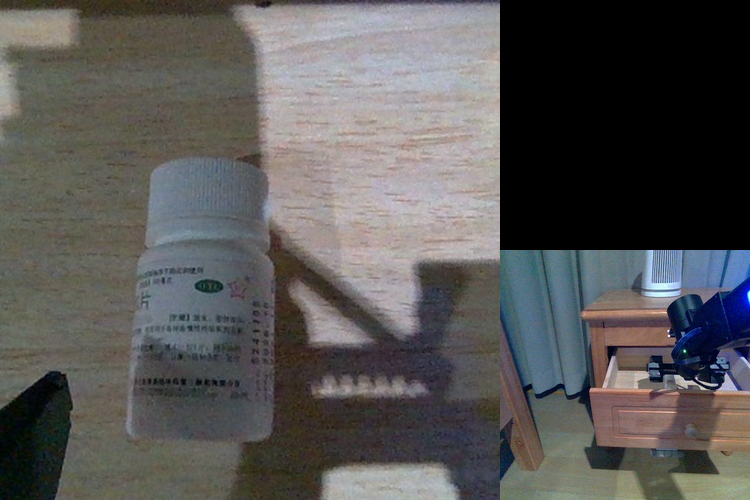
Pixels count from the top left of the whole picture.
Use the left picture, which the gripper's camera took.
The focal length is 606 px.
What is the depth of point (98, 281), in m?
0.148
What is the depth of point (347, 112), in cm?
15.7
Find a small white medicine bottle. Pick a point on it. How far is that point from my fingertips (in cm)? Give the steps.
Where the fingertips would meet: pixel (310, 395), depth ≈ 10.0 cm
Small white medicine bottle: pixel (204, 307), depth ≈ 11.8 cm
Forward = object depth - fingertip depth = 11.8 - 10.0 = 1.8 cm
Right of the fingertips ≈ -1.9 cm
Down from the fingertips ≈ -1.3 cm
Total distance = sqrt(forward^2 + right^2 + down^2) = sqrt(1.8^2 + (-1.9)^2 + (-1.3)^2) = 2.9 cm
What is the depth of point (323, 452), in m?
0.136
